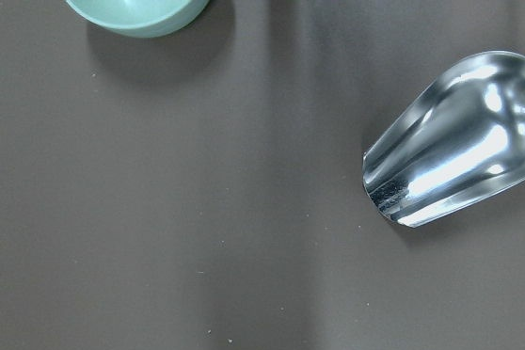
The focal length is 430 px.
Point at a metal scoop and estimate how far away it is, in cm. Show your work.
Pixel: (465, 140)
Opposite edges: (459, 61), (520, 183)
Apparent size = √((520 − 459)² + (183 − 61)²) = 136 px
Actual size ≈ 10.1 cm
Depth = focal length × actual size / apparent size = 430 × 10.1 / 136 = 31.9 cm
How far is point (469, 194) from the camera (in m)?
0.326
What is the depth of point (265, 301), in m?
0.364
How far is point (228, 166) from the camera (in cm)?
37.2
